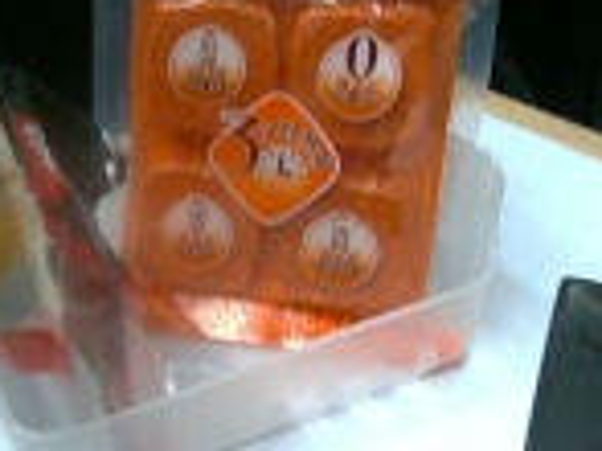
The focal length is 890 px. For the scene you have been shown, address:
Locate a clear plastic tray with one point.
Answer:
[296, 383]

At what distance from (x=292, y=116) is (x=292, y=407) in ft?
0.428

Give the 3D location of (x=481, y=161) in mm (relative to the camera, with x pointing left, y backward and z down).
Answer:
(-75, -417, -27)

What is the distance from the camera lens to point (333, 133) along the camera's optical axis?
0.417m

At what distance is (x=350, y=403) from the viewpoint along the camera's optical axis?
16.05 inches

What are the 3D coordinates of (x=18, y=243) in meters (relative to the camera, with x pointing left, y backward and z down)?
(0.079, -0.242, 0.005)

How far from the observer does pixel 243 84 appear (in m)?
0.415

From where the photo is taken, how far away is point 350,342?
0.380 m

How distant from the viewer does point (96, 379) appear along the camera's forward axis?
338 mm

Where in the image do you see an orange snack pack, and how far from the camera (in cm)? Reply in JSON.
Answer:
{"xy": [296, 43], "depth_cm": 40.8}

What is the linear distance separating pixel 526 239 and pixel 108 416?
0.881 feet

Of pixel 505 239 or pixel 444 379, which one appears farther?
pixel 505 239

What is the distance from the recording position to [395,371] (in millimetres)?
410

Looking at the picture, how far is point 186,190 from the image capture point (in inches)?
17.00

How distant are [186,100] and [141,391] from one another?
14.5cm

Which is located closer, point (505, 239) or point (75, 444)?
point (75, 444)

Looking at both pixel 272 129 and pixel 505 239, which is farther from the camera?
pixel 505 239

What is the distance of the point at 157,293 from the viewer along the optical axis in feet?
1.480

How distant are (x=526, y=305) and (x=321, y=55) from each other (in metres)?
0.164
